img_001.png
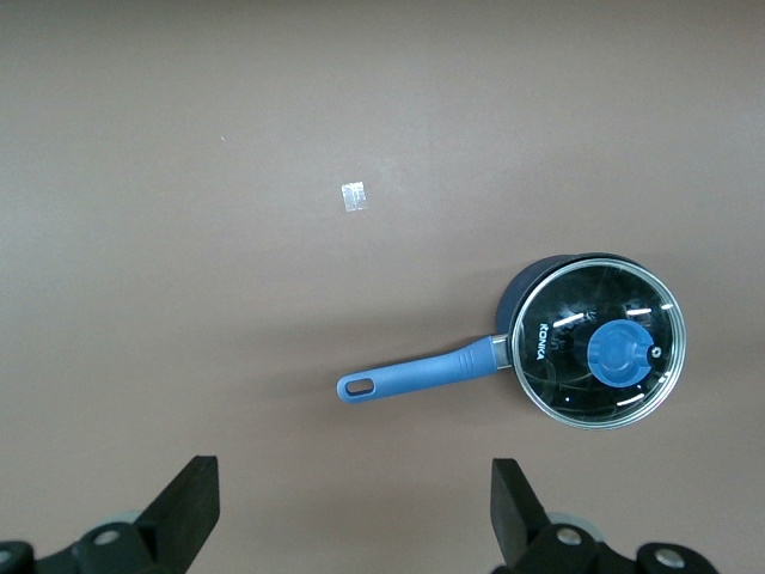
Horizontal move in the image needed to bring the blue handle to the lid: right.
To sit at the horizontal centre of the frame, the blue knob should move left.
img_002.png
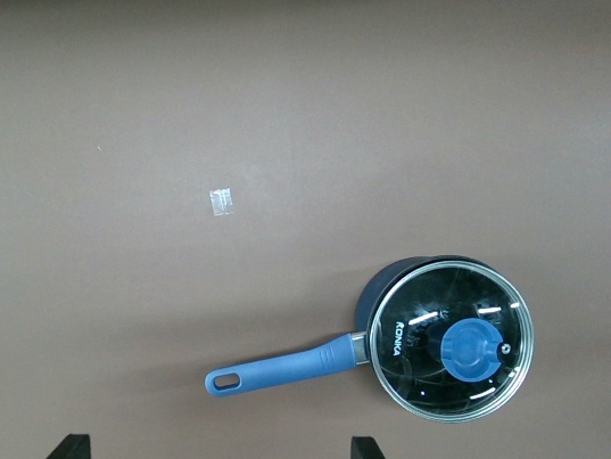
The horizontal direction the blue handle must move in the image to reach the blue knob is right.
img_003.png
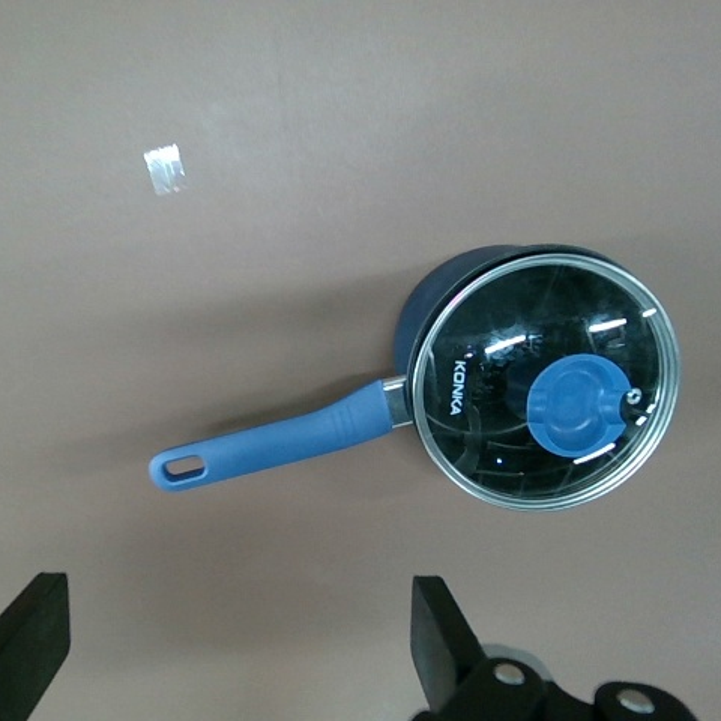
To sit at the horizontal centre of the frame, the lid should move left.
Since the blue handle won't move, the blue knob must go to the left in the image to meet it.
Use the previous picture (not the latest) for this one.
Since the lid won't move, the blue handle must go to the right in the image to meet it.
